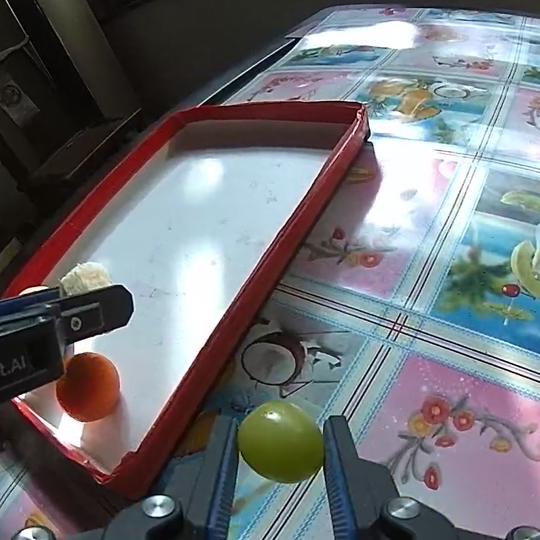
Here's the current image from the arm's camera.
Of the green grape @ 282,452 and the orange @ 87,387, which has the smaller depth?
the green grape

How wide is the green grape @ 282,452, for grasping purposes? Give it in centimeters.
roughly 2.6 cm

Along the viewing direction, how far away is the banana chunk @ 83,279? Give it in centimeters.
roughly 18.0 cm

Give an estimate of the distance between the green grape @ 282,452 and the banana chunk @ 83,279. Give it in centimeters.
roughly 12.8 cm

